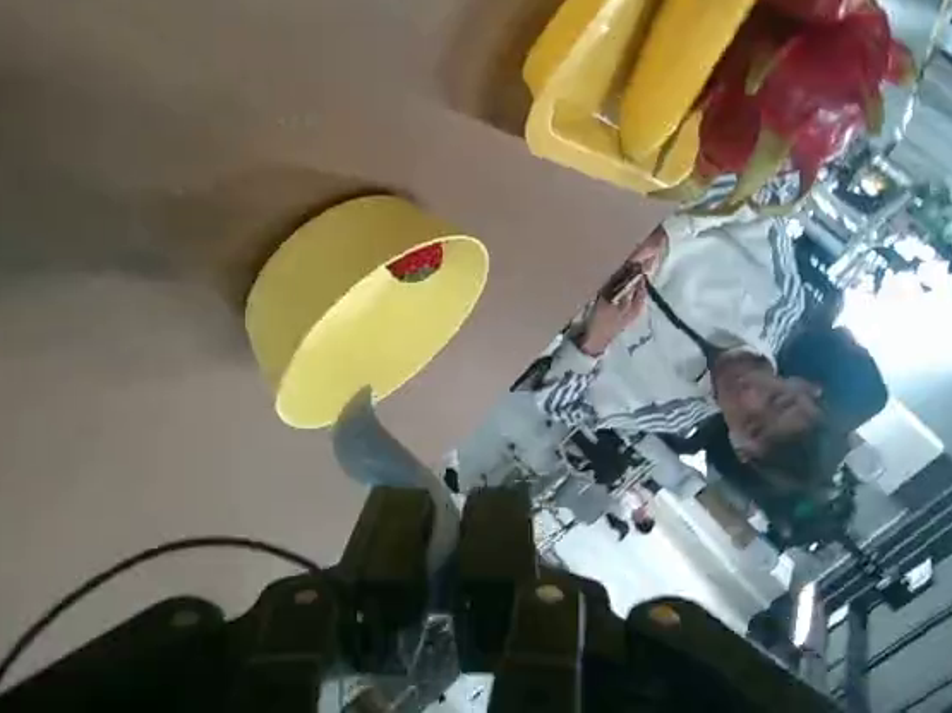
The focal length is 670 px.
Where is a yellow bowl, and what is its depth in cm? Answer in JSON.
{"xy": [352, 343], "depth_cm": 34.3}
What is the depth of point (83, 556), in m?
0.359
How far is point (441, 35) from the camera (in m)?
0.255
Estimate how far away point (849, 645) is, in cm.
536.5
